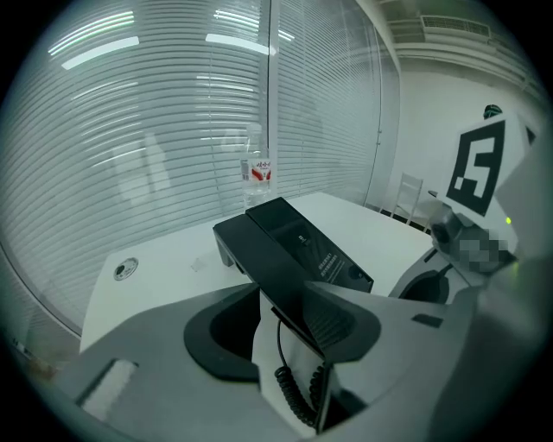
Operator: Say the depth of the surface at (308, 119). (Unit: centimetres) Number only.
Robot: 43.9
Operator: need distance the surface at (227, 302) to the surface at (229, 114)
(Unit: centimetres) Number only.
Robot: 43.0
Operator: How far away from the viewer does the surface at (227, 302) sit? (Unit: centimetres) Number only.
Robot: 7.1
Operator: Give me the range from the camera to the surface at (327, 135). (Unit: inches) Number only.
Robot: 21.2
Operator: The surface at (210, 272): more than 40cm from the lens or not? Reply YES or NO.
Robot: NO
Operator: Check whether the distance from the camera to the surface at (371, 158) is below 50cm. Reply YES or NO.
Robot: NO
